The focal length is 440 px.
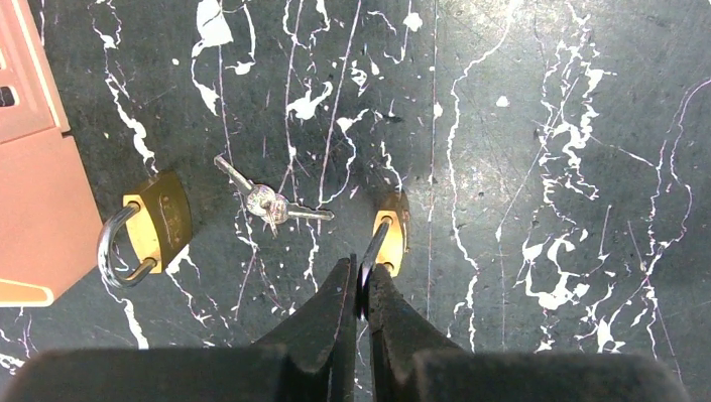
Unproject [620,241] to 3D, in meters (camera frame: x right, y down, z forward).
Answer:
(0.124, 0.019, 0.198)

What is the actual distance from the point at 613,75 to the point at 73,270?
24.5 cm

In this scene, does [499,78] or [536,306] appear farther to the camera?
[536,306]

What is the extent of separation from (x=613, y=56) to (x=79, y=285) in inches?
10.92

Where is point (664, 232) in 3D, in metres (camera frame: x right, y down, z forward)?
(0.143, 0.014, 0.195)

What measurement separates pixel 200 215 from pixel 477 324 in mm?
150

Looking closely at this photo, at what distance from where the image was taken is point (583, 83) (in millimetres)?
174

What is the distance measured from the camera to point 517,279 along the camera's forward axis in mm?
211

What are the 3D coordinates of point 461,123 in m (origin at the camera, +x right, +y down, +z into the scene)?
(0.045, -0.033, 0.184)

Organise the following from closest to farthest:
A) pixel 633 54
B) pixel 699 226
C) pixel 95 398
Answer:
pixel 95 398, pixel 633 54, pixel 699 226

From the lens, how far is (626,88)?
0.17 metres

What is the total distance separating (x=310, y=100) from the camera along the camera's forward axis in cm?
18.6

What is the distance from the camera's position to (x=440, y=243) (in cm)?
20.7

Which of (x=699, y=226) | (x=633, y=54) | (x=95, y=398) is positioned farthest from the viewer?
(x=699, y=226)

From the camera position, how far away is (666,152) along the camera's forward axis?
0.18 meters

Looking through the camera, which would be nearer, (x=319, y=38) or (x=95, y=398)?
(x=95, y=398)

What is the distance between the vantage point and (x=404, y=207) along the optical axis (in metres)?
0.20

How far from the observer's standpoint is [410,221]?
0.667 ft

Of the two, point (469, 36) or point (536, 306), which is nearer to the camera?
point (469, 36)

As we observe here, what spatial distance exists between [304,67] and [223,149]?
5.2 cm

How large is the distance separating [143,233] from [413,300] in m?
0.13

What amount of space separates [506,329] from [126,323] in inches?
8.14

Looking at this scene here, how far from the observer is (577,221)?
0.20m
